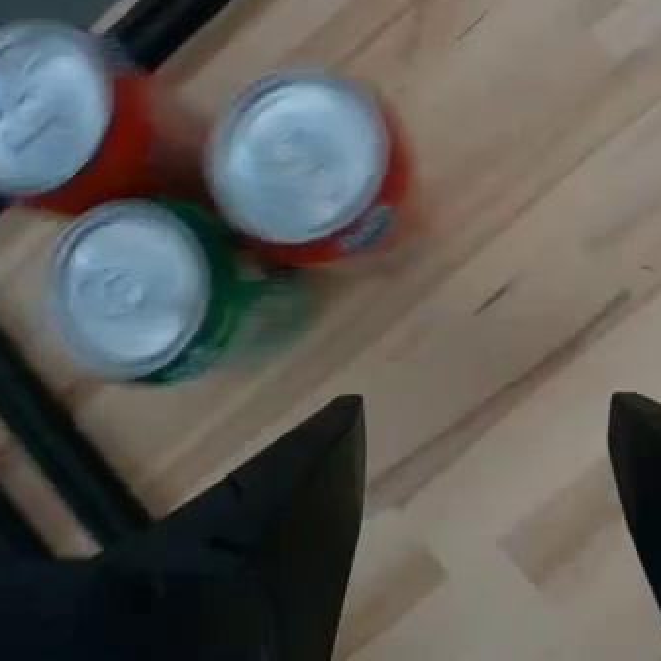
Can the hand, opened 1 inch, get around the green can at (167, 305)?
No.
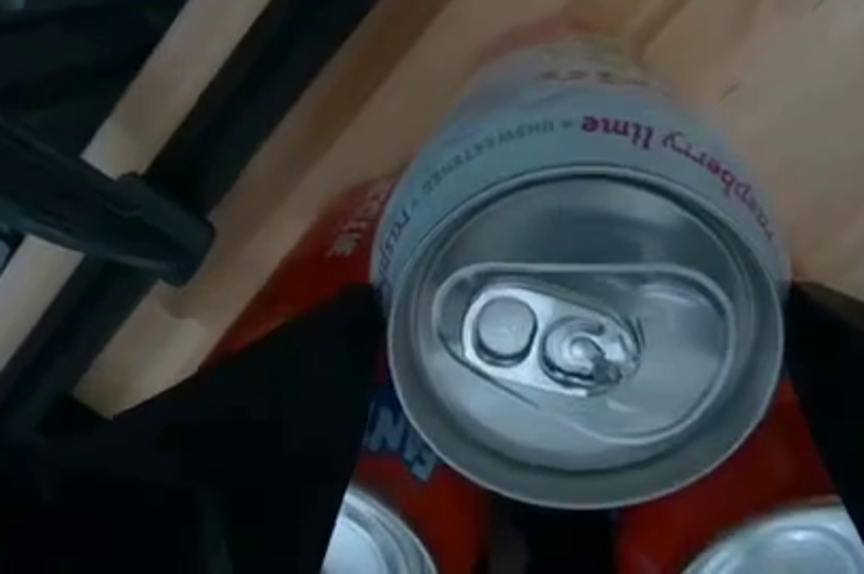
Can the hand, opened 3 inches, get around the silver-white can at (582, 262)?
Yes.
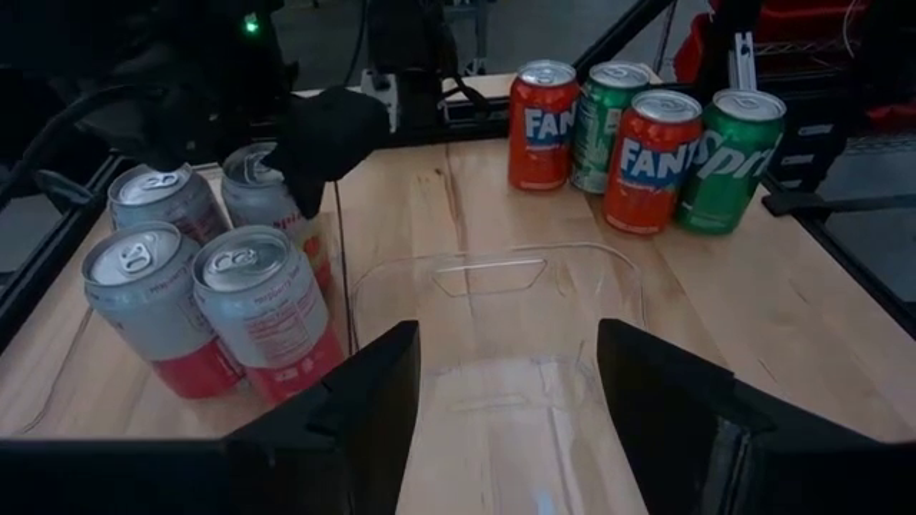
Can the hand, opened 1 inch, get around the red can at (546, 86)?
No.
